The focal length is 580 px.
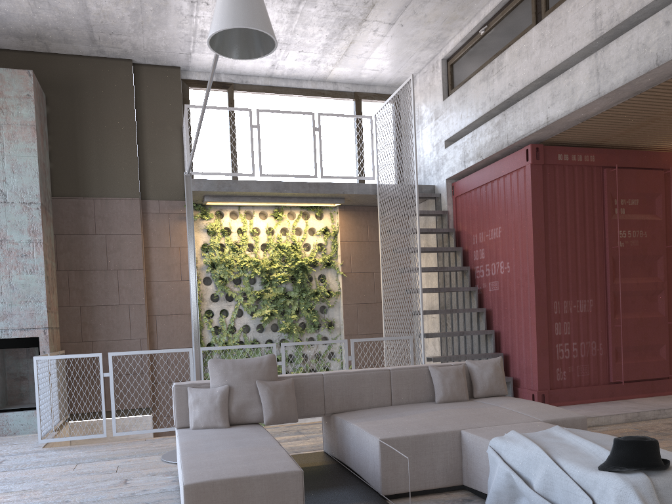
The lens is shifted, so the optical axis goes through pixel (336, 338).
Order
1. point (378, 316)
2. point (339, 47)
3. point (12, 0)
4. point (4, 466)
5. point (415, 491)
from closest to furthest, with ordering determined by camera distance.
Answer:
point (415, 491) < point (4, 466) < point (12, 0) < point (339, 47) < point (378, 316)

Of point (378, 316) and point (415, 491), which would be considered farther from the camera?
point (378, 316)

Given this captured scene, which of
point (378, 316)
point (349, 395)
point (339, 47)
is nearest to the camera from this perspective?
point (349, 395)

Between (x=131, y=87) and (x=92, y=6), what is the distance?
143 centimetres

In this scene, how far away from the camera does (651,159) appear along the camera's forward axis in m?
7.21

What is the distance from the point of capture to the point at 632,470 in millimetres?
2667

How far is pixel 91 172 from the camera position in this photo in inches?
320

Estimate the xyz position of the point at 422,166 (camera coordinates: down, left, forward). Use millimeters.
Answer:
(-2751, -1388, 9185)

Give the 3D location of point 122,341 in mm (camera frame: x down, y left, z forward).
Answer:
(41, 3069, 8269)

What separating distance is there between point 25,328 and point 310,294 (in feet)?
13.4

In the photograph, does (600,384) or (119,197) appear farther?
(119,197)

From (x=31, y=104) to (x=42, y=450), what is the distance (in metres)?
4.28

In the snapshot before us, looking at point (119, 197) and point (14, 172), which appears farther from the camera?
point (119, 197)

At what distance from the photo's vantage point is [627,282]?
711 cm

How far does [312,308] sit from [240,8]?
6074 mm

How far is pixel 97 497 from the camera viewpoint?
4318mm

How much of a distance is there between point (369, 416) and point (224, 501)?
1831 mm

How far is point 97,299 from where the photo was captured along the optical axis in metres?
8.16

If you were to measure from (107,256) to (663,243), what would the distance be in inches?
293

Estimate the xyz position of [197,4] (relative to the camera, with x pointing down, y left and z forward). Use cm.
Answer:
(-402, 166, 692)

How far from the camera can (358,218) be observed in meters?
9.33

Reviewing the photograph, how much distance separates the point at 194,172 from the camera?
7788 millimetres

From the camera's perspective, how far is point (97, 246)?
321 inches
